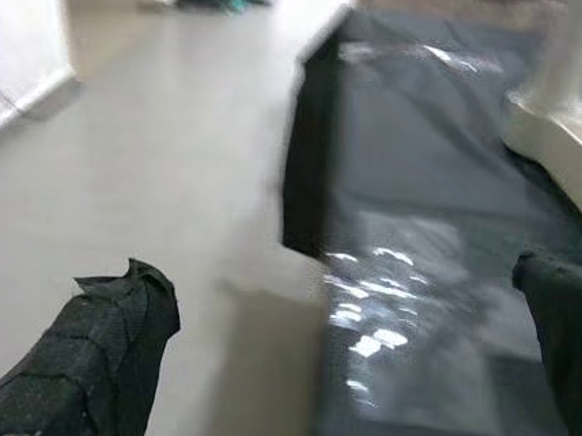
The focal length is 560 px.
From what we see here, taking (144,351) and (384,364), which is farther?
(384,364)

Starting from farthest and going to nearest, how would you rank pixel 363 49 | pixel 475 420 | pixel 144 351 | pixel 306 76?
1. pixel 306 76
2. pixel 363 49
3. pixel 475 420
4. pixel 144 351

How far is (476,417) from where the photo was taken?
0.227 m

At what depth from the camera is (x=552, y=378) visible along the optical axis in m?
0.088

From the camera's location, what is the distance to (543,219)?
376mm

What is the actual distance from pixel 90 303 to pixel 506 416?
0.677ft

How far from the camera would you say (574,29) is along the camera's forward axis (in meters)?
0.407

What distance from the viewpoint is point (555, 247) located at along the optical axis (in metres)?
0.348

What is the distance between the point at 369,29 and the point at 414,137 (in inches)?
14.03

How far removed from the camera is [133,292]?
0.282ft

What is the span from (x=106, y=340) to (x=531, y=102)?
17.49 inches

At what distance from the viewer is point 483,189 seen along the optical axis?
0.403 metres

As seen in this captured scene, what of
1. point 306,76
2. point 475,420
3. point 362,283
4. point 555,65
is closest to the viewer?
point 475,420

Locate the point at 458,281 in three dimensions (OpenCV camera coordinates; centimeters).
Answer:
(9.6, 3.7, 30.6)

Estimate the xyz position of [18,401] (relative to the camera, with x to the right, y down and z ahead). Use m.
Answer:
(-0.031, 0.021, 0.062)

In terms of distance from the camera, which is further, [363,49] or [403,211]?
[363,49]

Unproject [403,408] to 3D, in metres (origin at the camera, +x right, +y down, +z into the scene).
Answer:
(0.048, 0.081, 0.228)

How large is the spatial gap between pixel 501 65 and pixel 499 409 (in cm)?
54.5

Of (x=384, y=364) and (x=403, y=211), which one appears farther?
(x=403, y=211)

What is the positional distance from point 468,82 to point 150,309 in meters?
0.590

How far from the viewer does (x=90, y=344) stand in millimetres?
72

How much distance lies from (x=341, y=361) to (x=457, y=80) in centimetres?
45.5

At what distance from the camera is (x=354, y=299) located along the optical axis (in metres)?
0.284
